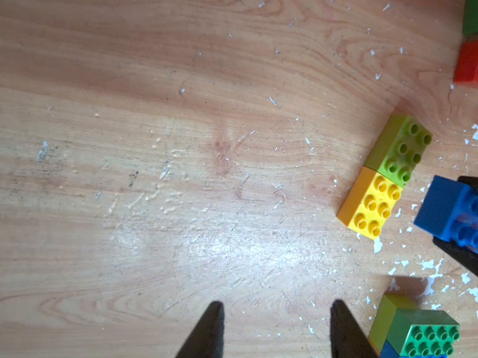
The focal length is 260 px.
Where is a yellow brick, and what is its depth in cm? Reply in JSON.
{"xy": [374, 195], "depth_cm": 20.8}
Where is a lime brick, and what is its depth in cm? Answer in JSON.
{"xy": [394, 157], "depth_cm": 20.6}
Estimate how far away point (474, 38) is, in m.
0.224
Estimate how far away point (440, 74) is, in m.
0.223
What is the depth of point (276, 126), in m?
0.191
